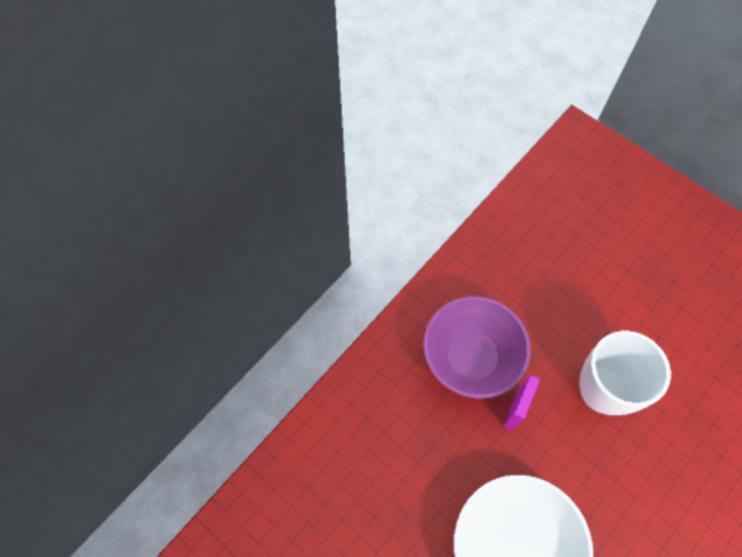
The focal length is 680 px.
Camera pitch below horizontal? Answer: 66 degrees.
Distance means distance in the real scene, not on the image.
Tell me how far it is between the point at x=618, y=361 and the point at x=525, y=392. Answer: 106 millimetres.
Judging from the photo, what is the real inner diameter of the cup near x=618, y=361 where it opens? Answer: 57 millimetres.
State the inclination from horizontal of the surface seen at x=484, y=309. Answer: 55 degrees.
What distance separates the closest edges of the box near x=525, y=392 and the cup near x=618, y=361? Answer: 39 millimetres.
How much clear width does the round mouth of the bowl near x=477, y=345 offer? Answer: 87 millimetres.
